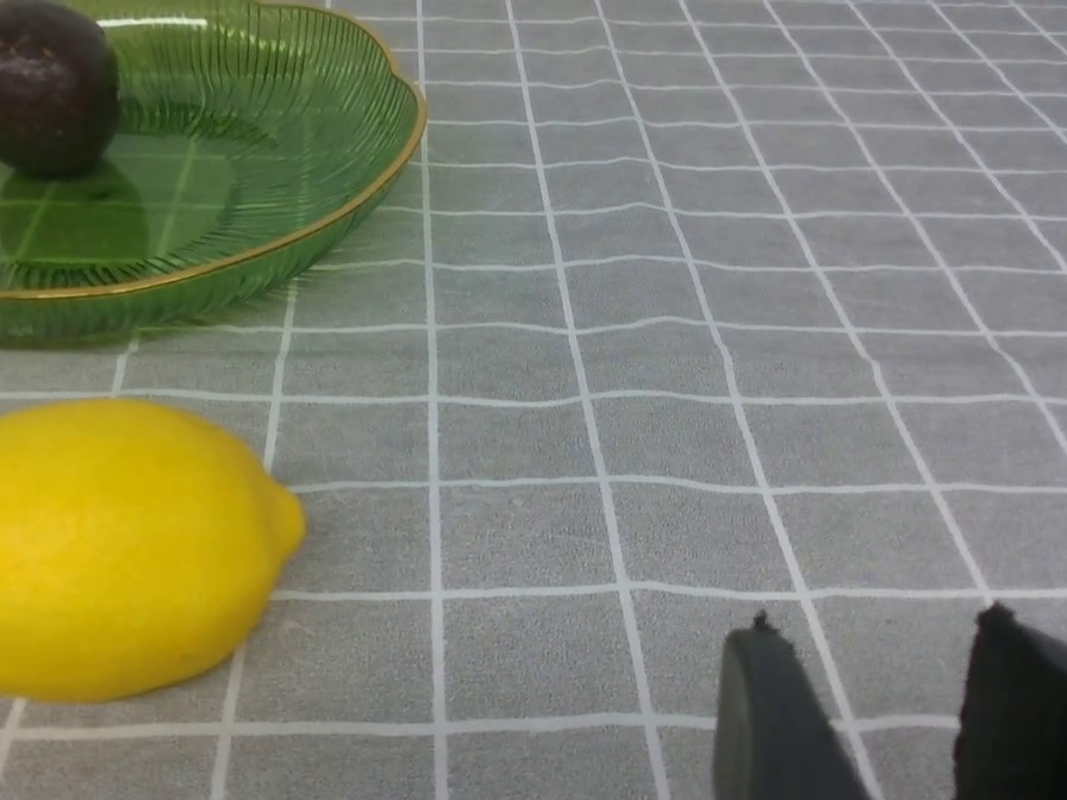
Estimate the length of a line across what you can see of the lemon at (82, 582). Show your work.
Actual span: about 6.4 cm
Edge pixels: (82, 400), (82, 701)
Apparent span = 701 - 400 = 301 px
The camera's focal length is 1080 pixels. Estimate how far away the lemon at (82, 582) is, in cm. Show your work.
Distance = focal length * actual span / apparent span = 1080 * 6.4 / 301 = 23.0 cm
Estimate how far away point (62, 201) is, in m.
0.408
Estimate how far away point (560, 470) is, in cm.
30.6
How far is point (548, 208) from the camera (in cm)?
41.6
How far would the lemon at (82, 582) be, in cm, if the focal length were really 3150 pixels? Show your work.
Distance = focal length * actual span / apparent span = 3150 * 6.4 / 301 = 67.0 cm
